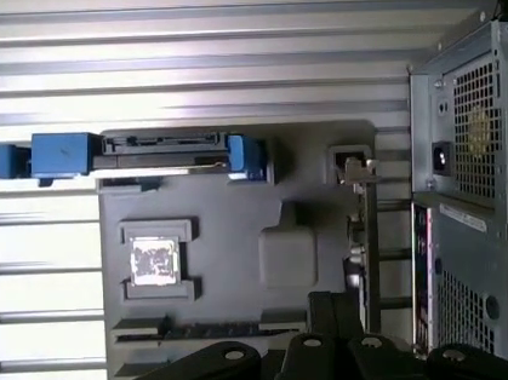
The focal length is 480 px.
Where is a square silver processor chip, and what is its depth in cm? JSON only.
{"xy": [155, 260], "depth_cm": 36.0}
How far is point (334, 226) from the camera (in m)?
0.372
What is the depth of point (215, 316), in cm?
37.3
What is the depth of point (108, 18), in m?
0.376
